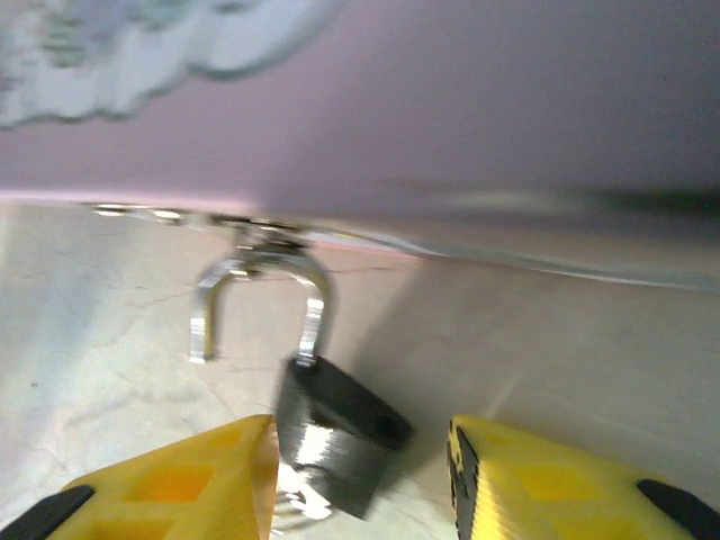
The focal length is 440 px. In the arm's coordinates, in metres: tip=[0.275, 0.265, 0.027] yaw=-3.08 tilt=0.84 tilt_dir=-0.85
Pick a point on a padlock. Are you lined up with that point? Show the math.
Padlock: pixel (339, 432)
Where the gripper would land if it went straight down: (361, 438)
Gap right in the picture ≈ -0.004 m
Gap up in the picture ≈ 0.001 m
Picture right, in the arm's axes = (cos(yaw), sin(yaw)) = (cos(-3.08), sin(-3.08)) = (-0.998, -0.062)
Picture up, in the arm's axes = (-sin(yaw), cos(yaw)) = (0.062, -0.998)
Move = gap right · picture right + gap up · picture up = -0.004 · (-0.998, -0.062) + 0.001 · (0.062, -0.998) = (0.004, -0.001) m
Target = tip + move = (0.275, 0.265) + (0.004, -0.001) = (0.279, 0.264) m
Distance to move = √(0.004² + (-0.001)²) = 0.004 m
Lined up (within 0.02 m)? 0.004 < 0.02, so yes
